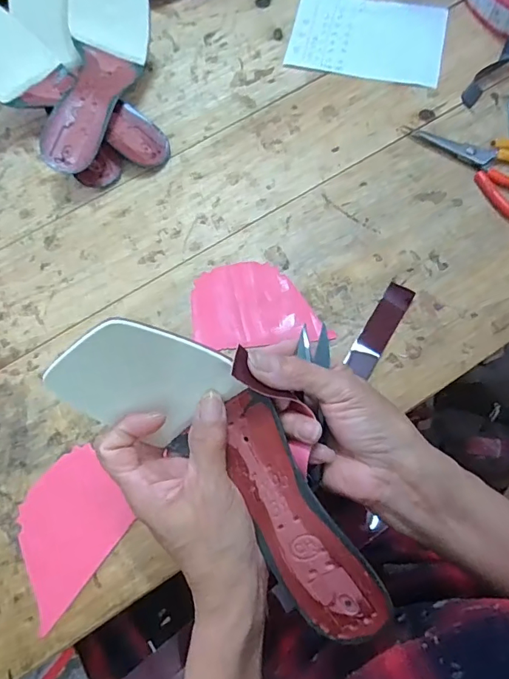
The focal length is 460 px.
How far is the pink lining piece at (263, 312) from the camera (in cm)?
44.0
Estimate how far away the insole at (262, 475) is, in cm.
28.0
